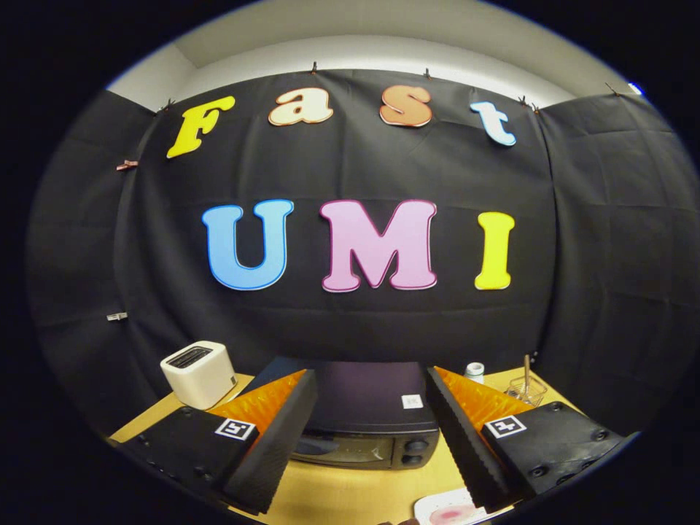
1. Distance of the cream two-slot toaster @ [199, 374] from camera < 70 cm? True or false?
true
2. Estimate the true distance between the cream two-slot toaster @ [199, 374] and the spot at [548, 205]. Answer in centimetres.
Measured in 3D, the distance from the cream two-slot toaster @ [199, 374] to the spot at [548, 205] is 137.5 cm.
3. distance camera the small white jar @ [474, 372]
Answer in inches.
The camera sees the small white jar @ [474, 372] at a depth of 15.4 in.
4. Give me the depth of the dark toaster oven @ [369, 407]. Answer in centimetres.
In this image, the depth of the dark toaster oven @ [369, 407] is roughly 30.8 cm.
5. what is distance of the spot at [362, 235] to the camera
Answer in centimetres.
From the lens, the spot at [362, 235] is about 72.8 cm away.
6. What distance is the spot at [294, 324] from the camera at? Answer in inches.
The spot at [294, 324] appears at a camera distance of 29.3 in.
